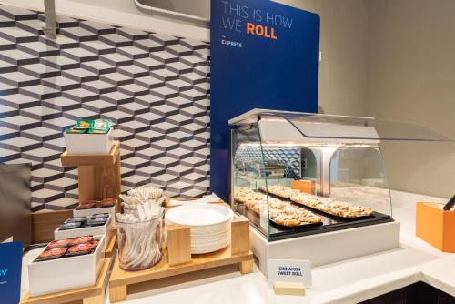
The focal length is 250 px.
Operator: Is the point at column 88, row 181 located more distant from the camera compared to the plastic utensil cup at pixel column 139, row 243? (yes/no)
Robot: Yes.
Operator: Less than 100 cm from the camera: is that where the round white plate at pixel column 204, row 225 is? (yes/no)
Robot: Yes.
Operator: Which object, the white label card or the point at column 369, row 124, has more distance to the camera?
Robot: point at column 369, row 124
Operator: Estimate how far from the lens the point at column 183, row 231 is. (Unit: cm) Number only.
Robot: 72.5
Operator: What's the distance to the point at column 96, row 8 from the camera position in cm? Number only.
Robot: 103.5
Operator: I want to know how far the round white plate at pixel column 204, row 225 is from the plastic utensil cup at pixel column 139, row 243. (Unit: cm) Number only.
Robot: 18.8
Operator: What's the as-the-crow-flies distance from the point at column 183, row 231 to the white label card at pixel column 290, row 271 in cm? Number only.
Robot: 33.0
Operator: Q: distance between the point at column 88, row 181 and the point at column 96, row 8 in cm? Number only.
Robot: 70.1
